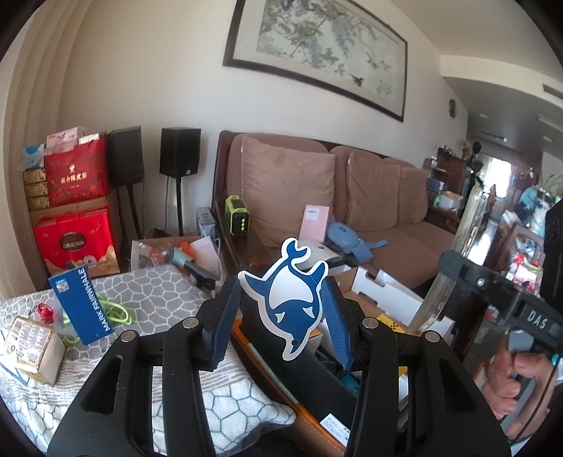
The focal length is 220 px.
Operator: Does the open box at (383, 299) lie farther from the camera than the pink box at (314, 222)?
Robot: Nope.
Operator: i need the depth for the patterned cloth at (169, 291)
Robot: The camera is 388 mm from the patterned cloth at (169, 291).
Operator: Need the closer of the spot at (276, 155) and the spot at (408, 87) to the camera.
Robot: The spot at (276, 155) is nearer the lens.
Operator: Estimate how far the open box at (383, 299) lies from the pink box at (314, 222) in the physical scene.
Robot: roughly 615 mm
Operator: From where the camera stands, is the spot at (328, 294) or the spot at (241, 81) closer?
Robot: Pretty sure it's the spot at (328, 294).
